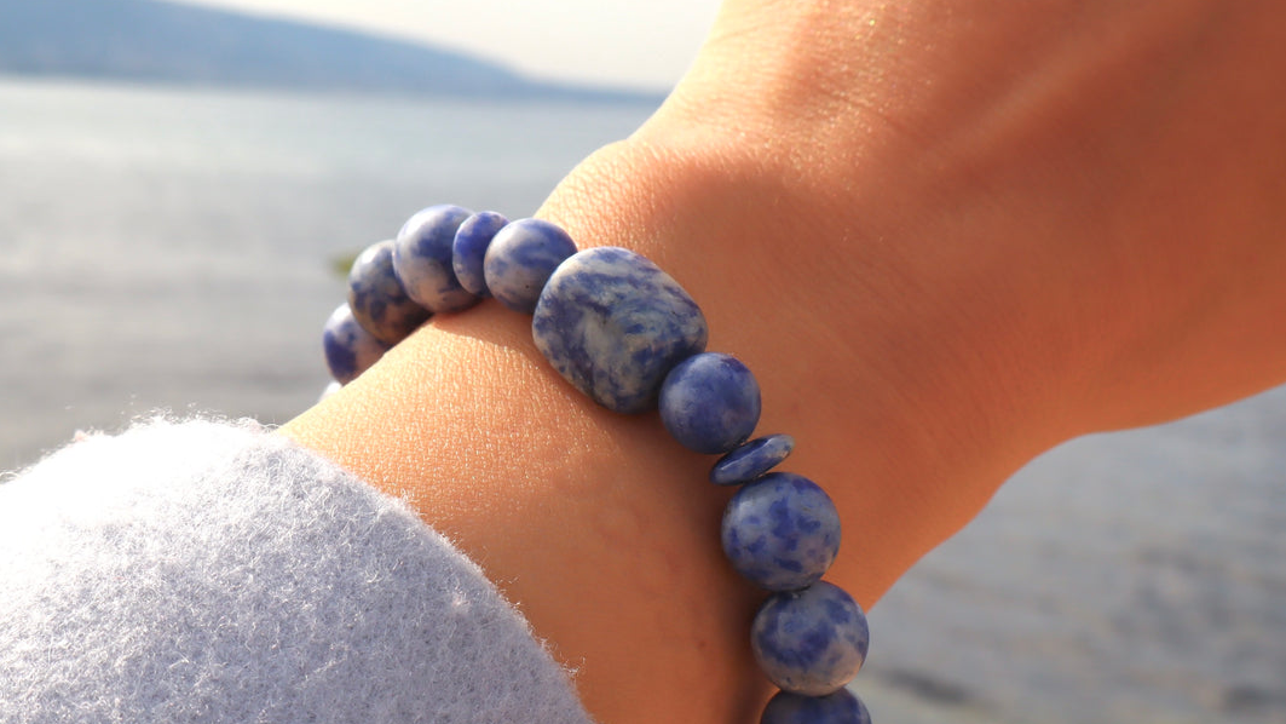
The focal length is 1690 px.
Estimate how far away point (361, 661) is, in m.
0.124
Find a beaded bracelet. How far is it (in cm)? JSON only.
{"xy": [708, 417], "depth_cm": 14.5}
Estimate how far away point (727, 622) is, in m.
0.149
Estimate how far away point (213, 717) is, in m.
0.119
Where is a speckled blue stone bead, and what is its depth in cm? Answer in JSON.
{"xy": [616, 325], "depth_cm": 14.5}
